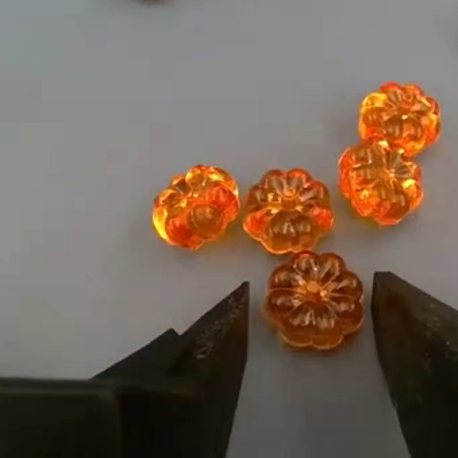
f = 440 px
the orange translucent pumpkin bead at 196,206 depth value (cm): 11
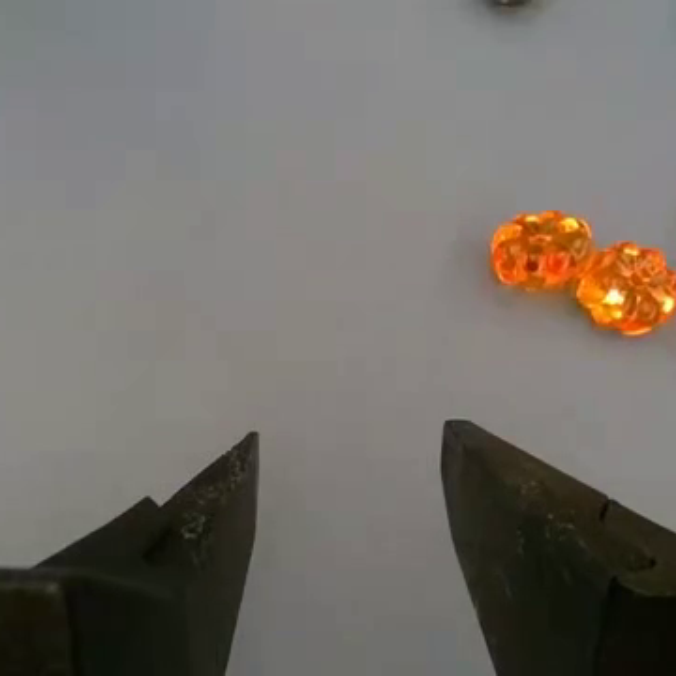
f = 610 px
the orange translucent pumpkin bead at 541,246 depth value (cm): 16
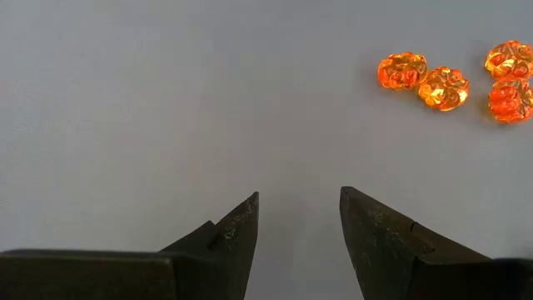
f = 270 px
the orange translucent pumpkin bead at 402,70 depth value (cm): 15
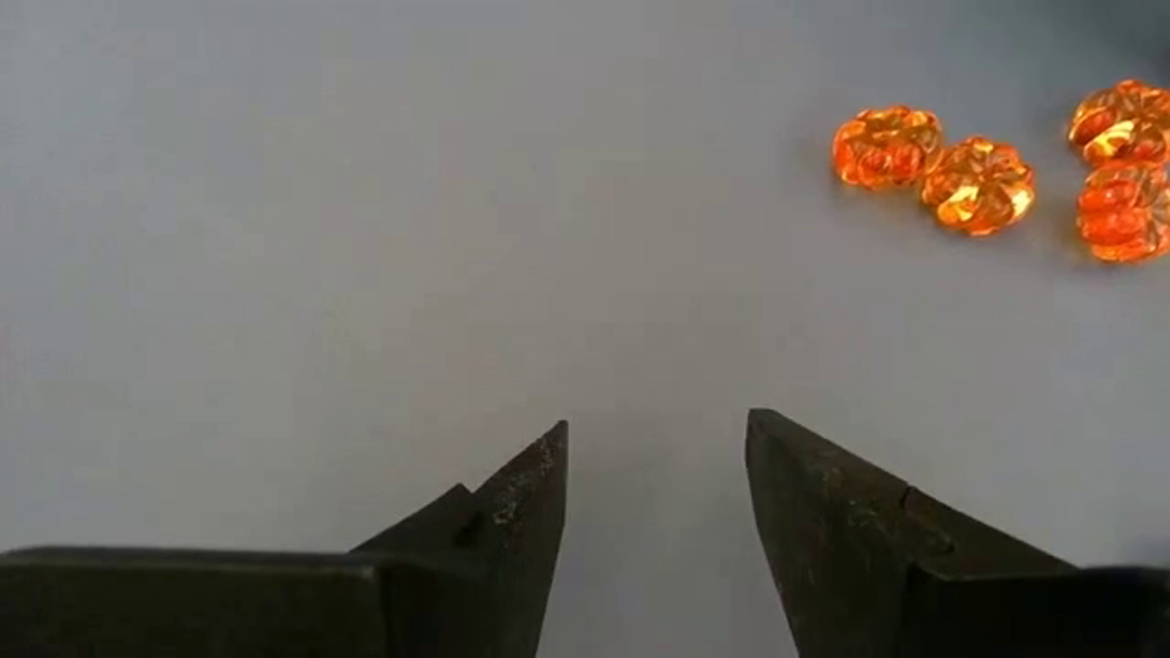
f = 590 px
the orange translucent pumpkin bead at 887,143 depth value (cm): 15
